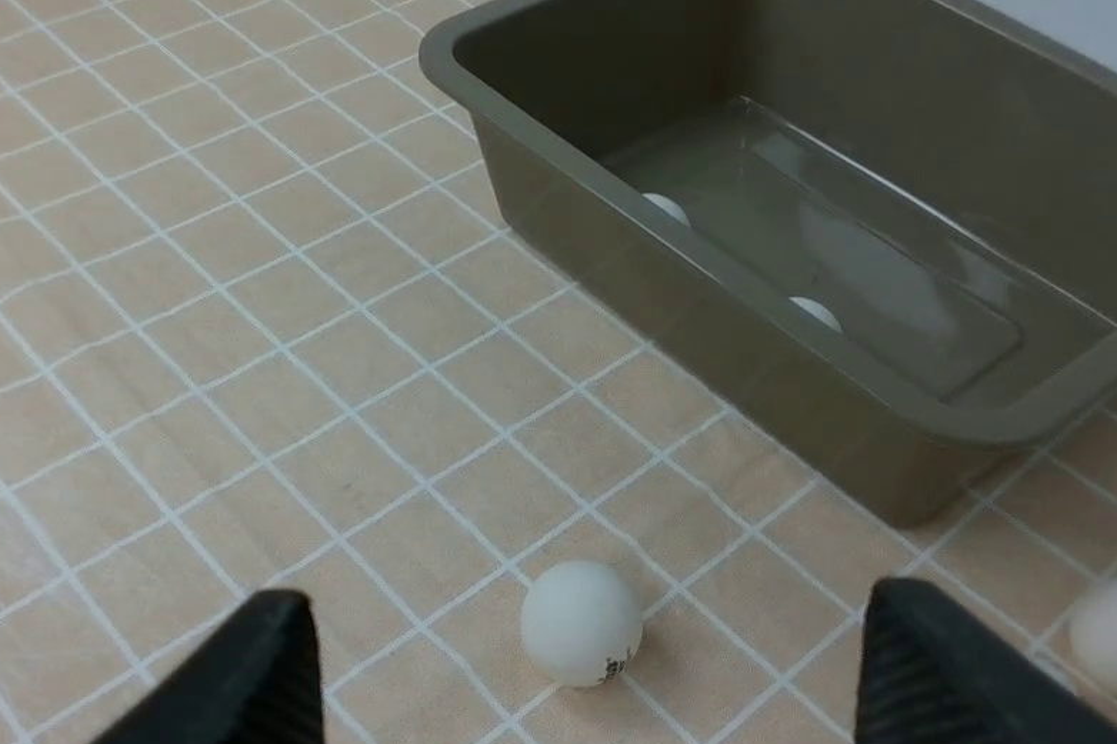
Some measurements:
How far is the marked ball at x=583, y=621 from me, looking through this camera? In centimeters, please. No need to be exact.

~41cm

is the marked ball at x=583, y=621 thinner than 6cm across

Yes

